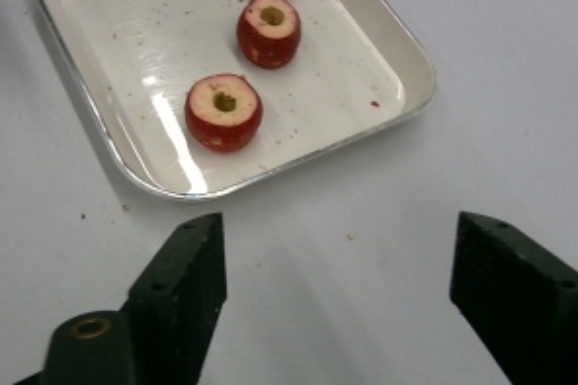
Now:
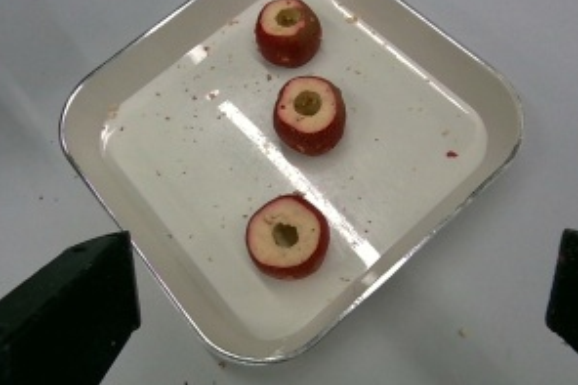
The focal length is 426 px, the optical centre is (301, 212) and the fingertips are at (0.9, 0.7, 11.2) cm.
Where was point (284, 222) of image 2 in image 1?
[226, 92]
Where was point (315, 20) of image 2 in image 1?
out of view
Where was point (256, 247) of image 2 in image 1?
[196, 103]
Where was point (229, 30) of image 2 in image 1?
out of view
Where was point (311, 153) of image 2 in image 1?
[261, 63]
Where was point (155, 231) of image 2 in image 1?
[97, 79]
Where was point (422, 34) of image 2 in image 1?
[375, 8]
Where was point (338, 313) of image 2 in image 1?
[253, 176]
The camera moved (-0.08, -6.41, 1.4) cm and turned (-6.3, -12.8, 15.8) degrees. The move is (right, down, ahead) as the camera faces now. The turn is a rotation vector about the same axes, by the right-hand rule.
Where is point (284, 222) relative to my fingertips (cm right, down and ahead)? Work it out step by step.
In image 1: (226, 92)
Lens distortion: small
With the camera's turn undone = (226, 92) rotated by (6.3, 12.8, -15.8) degrees = (283, 56)
Shift in y = 56 − 222 = -166 px
Pixels from centre = 56 − 212 = -156 px
Depth = (focal length × move down − pixels from centre × move ahead) / shift = (426 × (-6.41) − (-156) × 1.4) / (-166) = (-2730.66 − (-218.4)) / (-166) = -2512.26 / (-166) = 15.1 cm
Right of the camera = (x − centre x) × depth / focal length = (284 − 301) × 15.1 / 426 = -0.6 cm
Down from the camera = (y − centre y) × depth / focal length = (222 − 212) × 15.1 / 426 = 0.4 cm
From the fingertips = (right, down, depth) − fingertips = (-0.6, 0.4, 15.1) − (0.9, 0.7, 11.2) = (-1.5, -0.3, 3.9) cm
Is that point where the fingertips would close? no
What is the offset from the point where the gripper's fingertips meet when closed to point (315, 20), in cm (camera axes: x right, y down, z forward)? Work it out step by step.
In image 1: out of view, so can't triangulate
Depth ≈ 18.4 cm
Right of the camera = (x − centre x) × depth / focal length = (315 − 301) × 18.4 / 426 = 0.6 cm
Down from the camera = (y − centre y) × depth / focal length = (20 − 212) × 18.4 / 426 = -8.3 cm
From the fingertips = (right, down, depth) − fingertips = (0.6, -8.3, 18.4) − (0.9, 0.7, 11.2) = (-0.3, -9.0, 7.2) cm
Is that point where the fingertips would close? no
